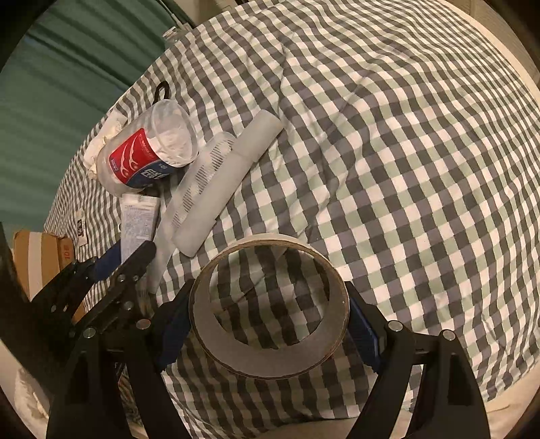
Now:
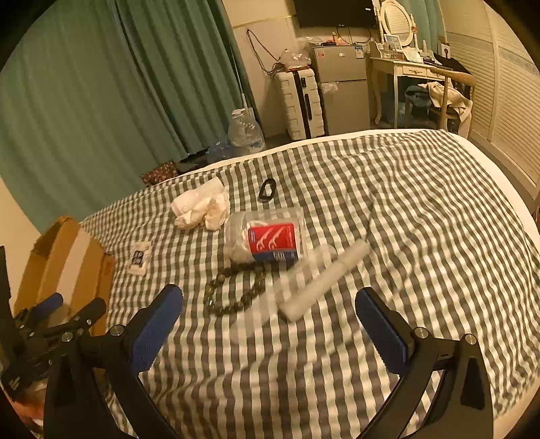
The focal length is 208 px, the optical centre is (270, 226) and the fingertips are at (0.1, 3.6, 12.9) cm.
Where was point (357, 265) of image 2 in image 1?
[267, 150]
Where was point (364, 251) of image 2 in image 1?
[274, 126]
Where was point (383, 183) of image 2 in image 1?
[302, 30]
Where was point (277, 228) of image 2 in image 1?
[131, 142]
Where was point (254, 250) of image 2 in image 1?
[123, 179]
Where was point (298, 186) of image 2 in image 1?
[187, 74]
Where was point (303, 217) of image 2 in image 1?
[195, 109]
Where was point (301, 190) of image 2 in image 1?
[190, 78]
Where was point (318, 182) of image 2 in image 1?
[210, 60]
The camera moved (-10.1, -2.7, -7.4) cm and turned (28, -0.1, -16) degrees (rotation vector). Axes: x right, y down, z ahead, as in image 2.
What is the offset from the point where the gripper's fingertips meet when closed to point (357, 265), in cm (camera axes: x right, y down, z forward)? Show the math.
Same point in image 1: (267, 150)
Lens distortion: too large to triangulate
Estimated depth ≈ 22.8 cm
Right of the camera ≈ 10.3 cm
Down from the camera ≈ 4.6 cm
From the fingertips = (right, down, depth) - fingertips = (10.3, 4.6, 22.8) - (0.1, 3.6, 12.9) = (10.2, 1.0, 9.9) cm
Would the fingertips close on that exact spot? no
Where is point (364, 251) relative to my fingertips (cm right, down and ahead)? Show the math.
Same point in image 1: (274, 126)
Lens distortion: too large to triangulate
Estimated depth ≈ 22.8 cm
Right of the camera ≈ 11.2 cm
Down from the camera ≈ 3.0 cm
From the fingertips = (right, down, depth) - fingertips = (11.2, 3.0, 22.8) - (0.1, 3.6, 12.9) = (11.1, -0.6, 9.9) cm
Would the fingertips close on that exact spot? no
